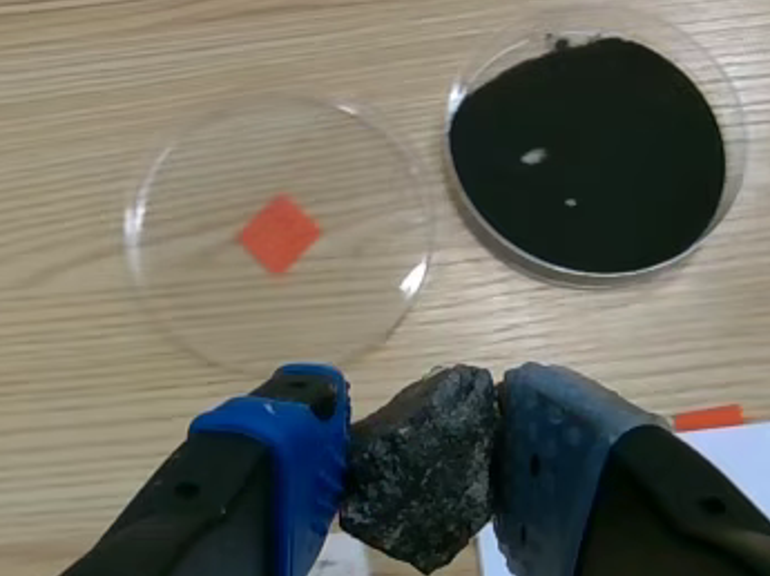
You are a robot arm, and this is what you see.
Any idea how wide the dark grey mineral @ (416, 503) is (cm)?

roughly 2.1 centimeters

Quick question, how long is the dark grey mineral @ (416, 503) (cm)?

roughly 3.0 centimeters

